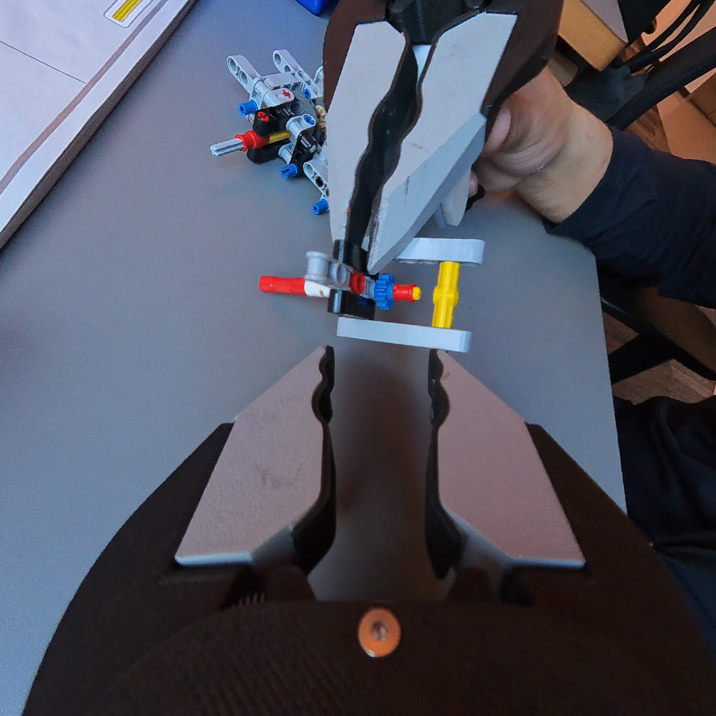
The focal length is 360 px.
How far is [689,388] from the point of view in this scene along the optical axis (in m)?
1.708

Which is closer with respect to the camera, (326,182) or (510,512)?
(510,512)

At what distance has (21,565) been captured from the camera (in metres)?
0.105

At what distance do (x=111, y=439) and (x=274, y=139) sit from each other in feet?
0.543

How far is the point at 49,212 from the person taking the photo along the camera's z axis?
15.2 cm

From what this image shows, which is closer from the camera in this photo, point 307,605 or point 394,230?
point 307,605

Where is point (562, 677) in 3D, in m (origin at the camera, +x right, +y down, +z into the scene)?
(0.026, 0.041, 0.041)

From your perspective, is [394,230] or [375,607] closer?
[375,607]

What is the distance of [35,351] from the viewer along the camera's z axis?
12.9cm

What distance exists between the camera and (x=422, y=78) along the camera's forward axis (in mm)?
138

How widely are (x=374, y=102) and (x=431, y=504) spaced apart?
0.146 m

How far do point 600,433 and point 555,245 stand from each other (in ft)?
0.552

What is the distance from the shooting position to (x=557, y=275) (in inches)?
11.32

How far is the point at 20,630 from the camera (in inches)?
3.89

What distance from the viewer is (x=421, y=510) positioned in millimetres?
157

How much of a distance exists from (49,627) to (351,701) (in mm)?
110

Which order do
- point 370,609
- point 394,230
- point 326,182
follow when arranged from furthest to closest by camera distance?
point 326,182 > point 394,230 > point 370,609

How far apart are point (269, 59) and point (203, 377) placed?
0.220 m

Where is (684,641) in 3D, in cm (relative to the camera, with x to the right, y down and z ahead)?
(4.8, 4.2, 4.6)

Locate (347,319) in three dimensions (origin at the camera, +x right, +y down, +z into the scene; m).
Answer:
(-0.003, -0.015, 0.146)

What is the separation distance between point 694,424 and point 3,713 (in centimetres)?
41.2

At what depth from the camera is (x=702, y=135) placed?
12.534ft

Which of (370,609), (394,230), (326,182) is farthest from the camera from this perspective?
(326,182)
